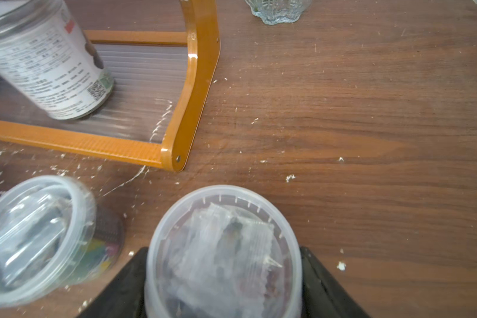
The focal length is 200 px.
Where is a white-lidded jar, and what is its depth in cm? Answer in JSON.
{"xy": [11, 20], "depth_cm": 14.8}
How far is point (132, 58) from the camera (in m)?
0.295
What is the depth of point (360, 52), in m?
0.258
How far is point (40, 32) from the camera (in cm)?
16.3
